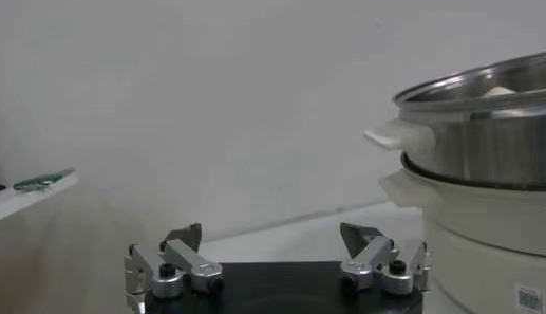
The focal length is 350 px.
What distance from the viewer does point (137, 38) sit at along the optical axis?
632 mm

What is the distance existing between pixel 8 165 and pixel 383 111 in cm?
76.3

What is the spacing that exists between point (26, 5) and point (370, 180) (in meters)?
0.738

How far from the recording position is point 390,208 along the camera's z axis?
0.655 meters

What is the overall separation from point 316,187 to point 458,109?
42.5 cm

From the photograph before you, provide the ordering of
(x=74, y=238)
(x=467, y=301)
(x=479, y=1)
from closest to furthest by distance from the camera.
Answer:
(x=467, y=301) < (x=479, y=1) < (x=74, y=238)

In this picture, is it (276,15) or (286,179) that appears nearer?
(276,15)

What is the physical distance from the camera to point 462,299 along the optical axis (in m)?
0.346

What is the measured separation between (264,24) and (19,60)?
1.587 feet

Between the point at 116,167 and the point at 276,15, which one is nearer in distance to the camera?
the point at 276,15

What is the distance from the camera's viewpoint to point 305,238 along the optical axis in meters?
0.620

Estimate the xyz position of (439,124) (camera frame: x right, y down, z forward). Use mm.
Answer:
(142, -28, 303)

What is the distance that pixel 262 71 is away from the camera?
2.110ft

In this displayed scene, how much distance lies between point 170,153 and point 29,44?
1.130 feet

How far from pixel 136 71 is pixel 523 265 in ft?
2.077

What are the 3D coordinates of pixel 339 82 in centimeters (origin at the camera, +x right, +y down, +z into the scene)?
(12.2, -13.7, 64.7)

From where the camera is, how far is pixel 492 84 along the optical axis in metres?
0.463

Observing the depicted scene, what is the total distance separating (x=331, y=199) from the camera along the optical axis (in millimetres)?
696

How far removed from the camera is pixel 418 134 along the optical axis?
1.048ft

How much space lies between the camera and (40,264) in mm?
731

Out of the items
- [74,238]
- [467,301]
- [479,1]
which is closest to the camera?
[467,301]

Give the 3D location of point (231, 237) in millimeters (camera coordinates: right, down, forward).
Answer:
(-86, 164, 714)
